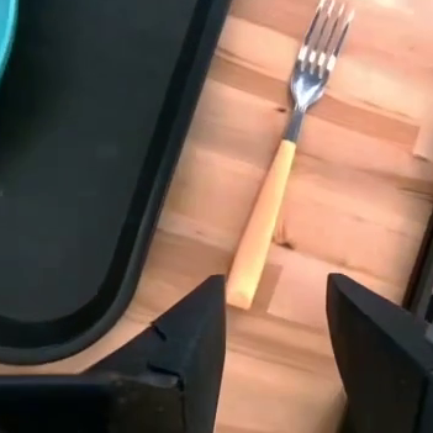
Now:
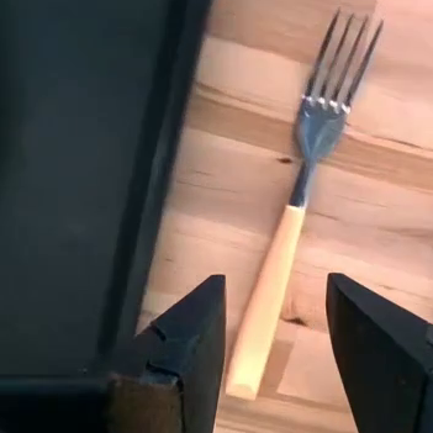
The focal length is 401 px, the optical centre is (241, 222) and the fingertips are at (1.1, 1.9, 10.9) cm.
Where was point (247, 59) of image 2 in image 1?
[253, 32]
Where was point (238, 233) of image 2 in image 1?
[242, 165]
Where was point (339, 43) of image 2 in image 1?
[322, 27]
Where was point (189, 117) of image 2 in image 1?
[210, 72]
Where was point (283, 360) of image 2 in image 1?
[273, 282]
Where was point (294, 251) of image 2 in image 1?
[285, 183]
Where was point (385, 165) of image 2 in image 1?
[356, 119]
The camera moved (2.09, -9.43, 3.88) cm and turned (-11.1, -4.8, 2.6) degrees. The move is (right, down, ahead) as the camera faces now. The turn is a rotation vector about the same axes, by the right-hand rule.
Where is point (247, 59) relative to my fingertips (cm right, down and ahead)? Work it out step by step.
In image 1: (253, 32)
Lens distortion: small
Corrected for the turn = (253, 32) rotated by (11.1, 4.8, -2.6) degrees = (279, -77)
Parallax in y = -77 - 59 = -136 px
Pixels from centre = -77 - 222 = -299 px
Depth = (focal length * move down - pixels from centre * move ahead) / parallax = (401 * (-9.43) - (-299) * 3.88) / (-136) = (-3781.43 - (-1160.12)) / (-136) = -2621.31 / (-136) = 19.3 cm
Right of the camera = (x - centre x) * depth / focal length = (247 - 241) * 19.3 / 401 = 0.3 cm
Down from the camera = (y - centre y) * depth / focal length = (59 - 222) * 19.3 / 401 = -7.8 cm
Offset = (right, down, depth) - fingertips = (0.3, -7.8, 19.3) - (1.1, 1.9, 10.9) = (-0.8, -9.7, 8.4) cm
If I closed now, would that point be between the fingertips? no
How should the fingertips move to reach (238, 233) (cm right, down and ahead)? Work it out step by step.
In image 1: (242, 165)
Lens distortion: small
Corrected for the turn = (242, 165) rotated by (11.1, 4.8, -2.6) degrees = (272, 81)
Parallax in y = 81 - 233 = -152 px
Pixels from centre = 81 - 222 = -141 px
Depth = (focal length * move down - pixels from centre * move ahead) / parallax = (401 * (-9.43) - (-141) * 3.88) / (-152) = (-3781.43 - (-547.08)) / (-152) = -3234.35 / (-152) = 21.3 cm
Right of the camera = (x - centre x) * depth / focal length = (238 - 241) * 21.3 / 401 = -0.2 cm
Down from the camera = (y - centre y) * depth / focal length = (233 - 222) * 21.3 / 401 = 0.6 cm
Offset = (right, down, depth) - fingertips = (-0.2, 0.6, 21.3) - (1.1, 1.9, 10.9) = (-1.3, -1.3, 10.4) cm
If I closed now, would that point be between the fingertips? no
